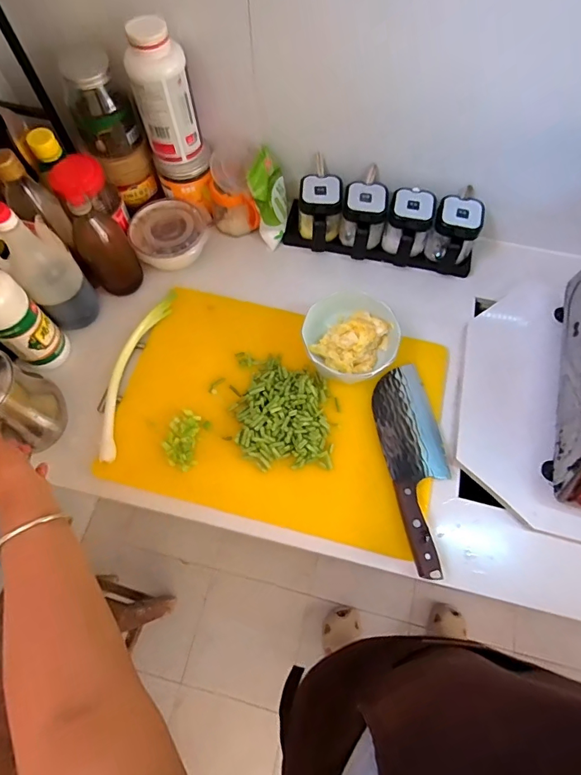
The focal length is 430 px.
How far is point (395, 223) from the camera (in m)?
0.702
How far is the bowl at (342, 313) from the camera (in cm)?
66.6
